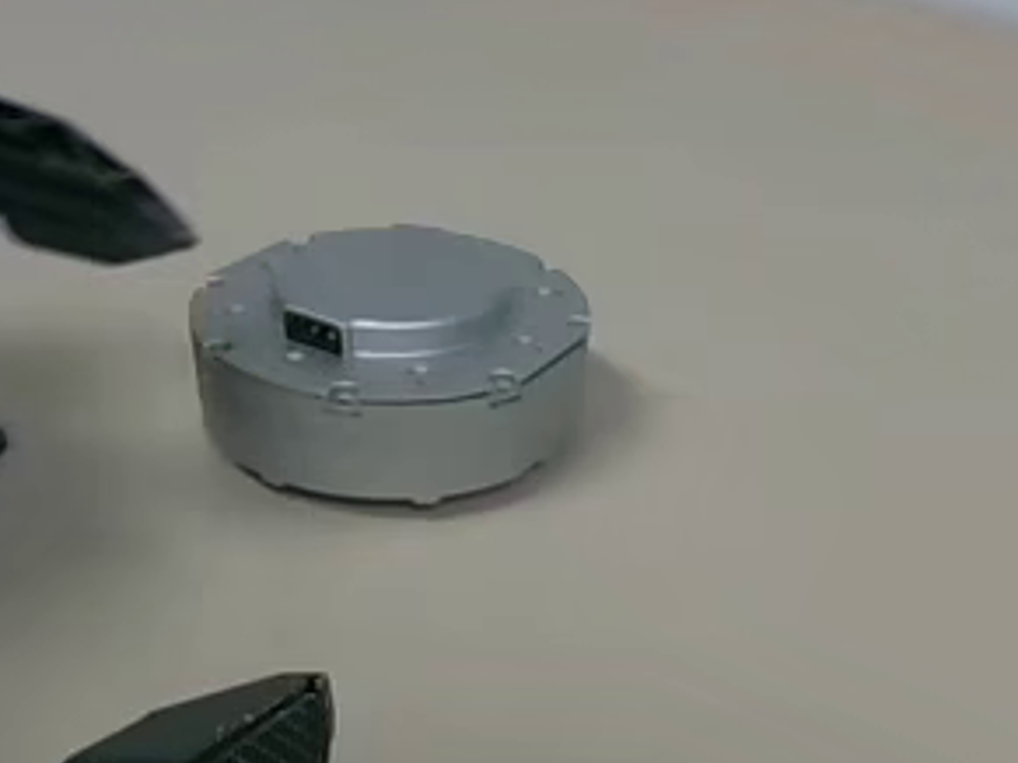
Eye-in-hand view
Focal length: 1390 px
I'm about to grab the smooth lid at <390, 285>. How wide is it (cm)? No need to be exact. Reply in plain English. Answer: Looks like 9 cm.
